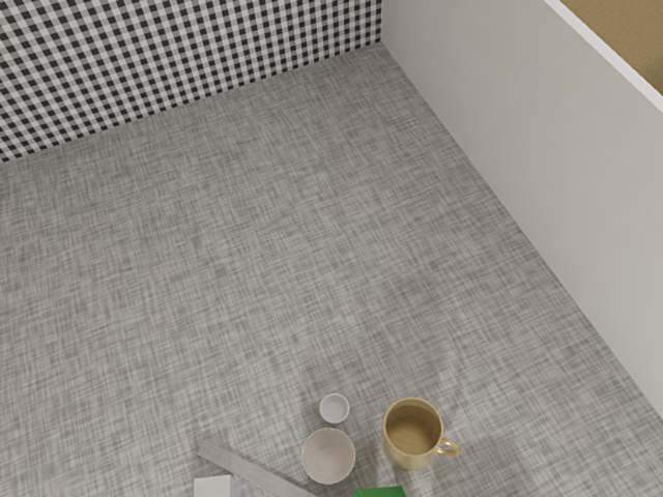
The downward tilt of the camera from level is 58°.
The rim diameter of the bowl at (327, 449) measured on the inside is 0.085 m.
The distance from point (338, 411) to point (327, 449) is 0.068 m.
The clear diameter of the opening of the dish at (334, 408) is 0.046 m.
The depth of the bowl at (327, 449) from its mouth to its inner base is 0.040 m.
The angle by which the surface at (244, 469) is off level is 0°.
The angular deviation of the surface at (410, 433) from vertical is 90°.
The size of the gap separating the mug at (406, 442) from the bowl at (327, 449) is 0.048 m.
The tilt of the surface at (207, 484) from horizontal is 0°.
